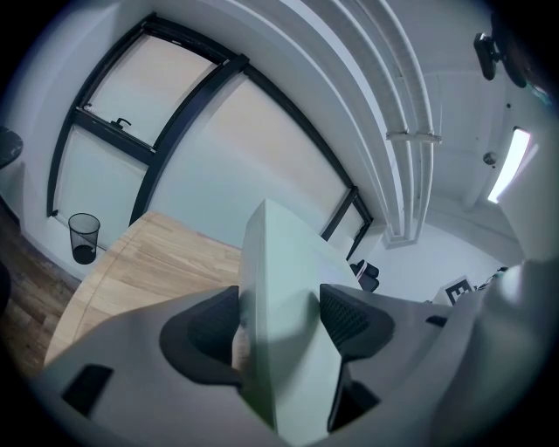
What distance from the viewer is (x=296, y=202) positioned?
47.29 inches

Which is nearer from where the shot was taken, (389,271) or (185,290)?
(185,290)

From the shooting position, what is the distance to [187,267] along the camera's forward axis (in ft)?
1.051

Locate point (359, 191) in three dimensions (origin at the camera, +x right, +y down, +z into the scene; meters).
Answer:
(1.004, -0.410, 1.498)

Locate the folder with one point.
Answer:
(280, 323)

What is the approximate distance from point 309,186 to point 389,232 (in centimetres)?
217.4

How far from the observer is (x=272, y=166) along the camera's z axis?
0.975 m

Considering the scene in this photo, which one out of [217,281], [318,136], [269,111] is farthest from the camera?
[318,136]

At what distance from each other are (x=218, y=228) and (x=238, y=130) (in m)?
0.722

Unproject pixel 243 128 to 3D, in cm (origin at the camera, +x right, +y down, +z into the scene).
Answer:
(-25.3, -65.8, 77.8)

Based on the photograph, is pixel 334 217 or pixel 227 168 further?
pixel 334 217

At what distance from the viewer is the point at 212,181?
32.31 inches

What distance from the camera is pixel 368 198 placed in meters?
1.506

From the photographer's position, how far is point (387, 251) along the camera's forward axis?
2.339 m

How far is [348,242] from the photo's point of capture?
29.58 inches

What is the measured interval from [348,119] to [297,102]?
1.293 feet

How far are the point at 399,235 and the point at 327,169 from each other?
2.442 m

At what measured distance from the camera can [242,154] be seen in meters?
0.845
